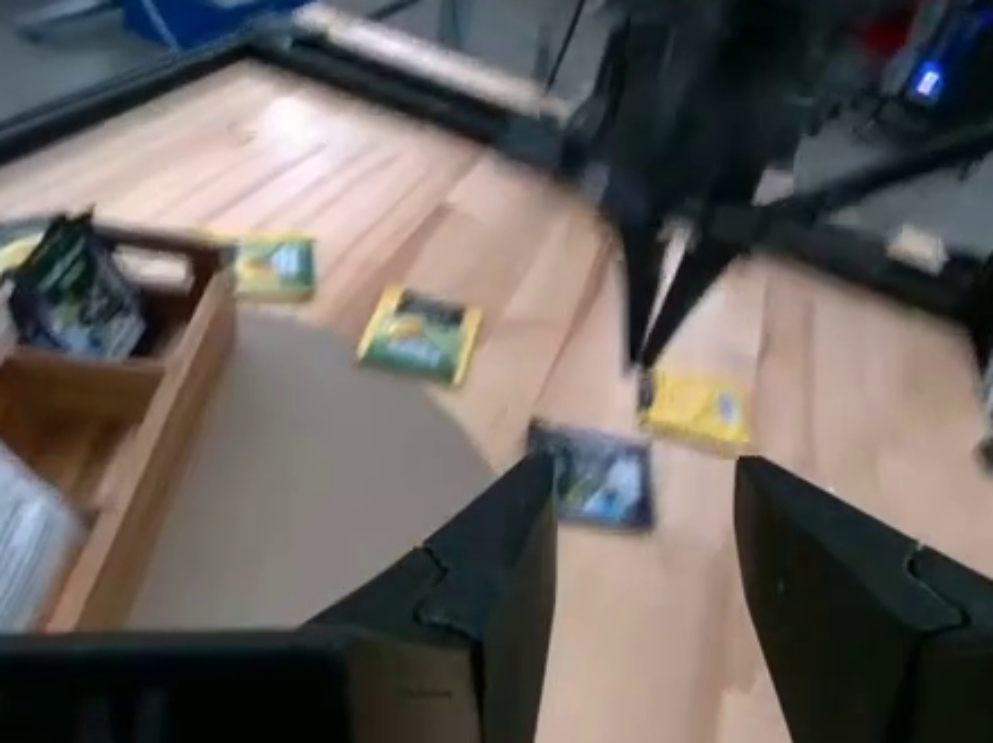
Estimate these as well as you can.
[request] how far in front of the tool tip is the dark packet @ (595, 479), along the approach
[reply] Approx. 27.6 cm.
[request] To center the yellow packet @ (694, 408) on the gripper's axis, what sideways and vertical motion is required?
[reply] 6.3 cm to the right; 13.7 cm down.
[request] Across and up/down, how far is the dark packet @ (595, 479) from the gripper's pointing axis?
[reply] 0.4 cm to the left; 14.8 cm down.
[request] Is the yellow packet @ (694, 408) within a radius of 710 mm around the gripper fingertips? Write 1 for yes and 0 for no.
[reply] 1
